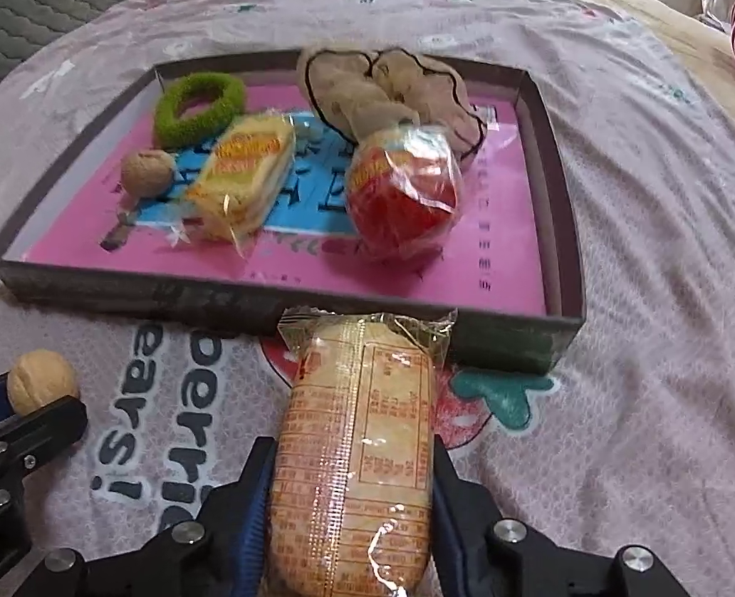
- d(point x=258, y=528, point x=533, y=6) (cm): 69
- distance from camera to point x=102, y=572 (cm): 6
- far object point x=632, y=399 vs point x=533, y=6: point x=533, y=6
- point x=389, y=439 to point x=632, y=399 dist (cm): 11
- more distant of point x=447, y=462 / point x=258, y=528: point x=447, y=462
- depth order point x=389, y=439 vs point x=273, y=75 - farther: point x=273, y=75
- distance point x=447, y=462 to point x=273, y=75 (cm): 32
